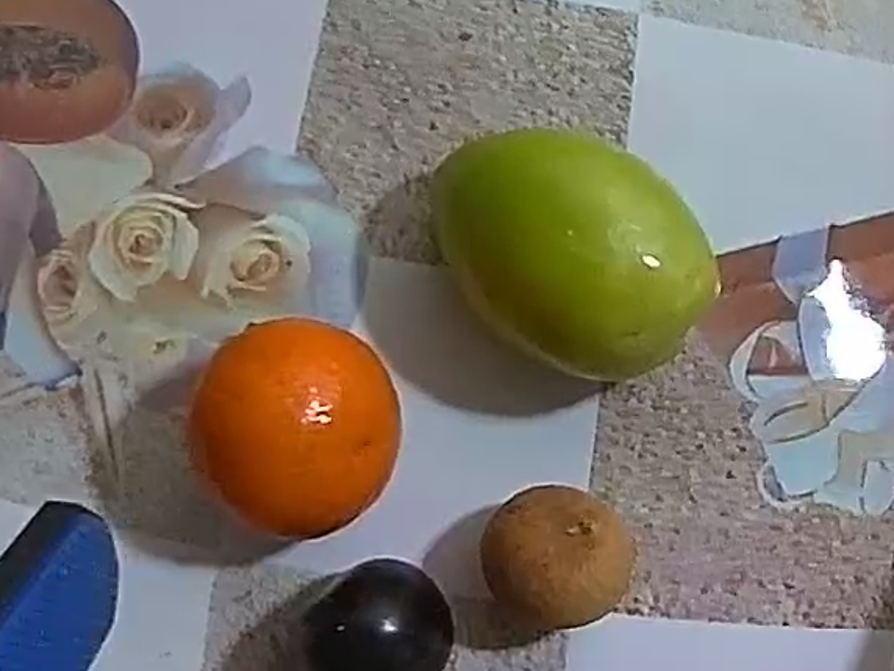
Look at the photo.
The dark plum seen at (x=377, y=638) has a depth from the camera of 14.1 centimeters.
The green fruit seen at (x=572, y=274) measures 5.3 centimeters across.
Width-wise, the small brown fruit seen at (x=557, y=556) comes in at 2.6 centimeters.
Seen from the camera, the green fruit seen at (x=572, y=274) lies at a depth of 15.4 centimeters.
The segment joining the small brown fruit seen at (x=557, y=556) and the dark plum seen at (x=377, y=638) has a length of 3.2 centimeters.
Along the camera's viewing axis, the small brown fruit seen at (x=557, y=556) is 14.9 centimeters out.
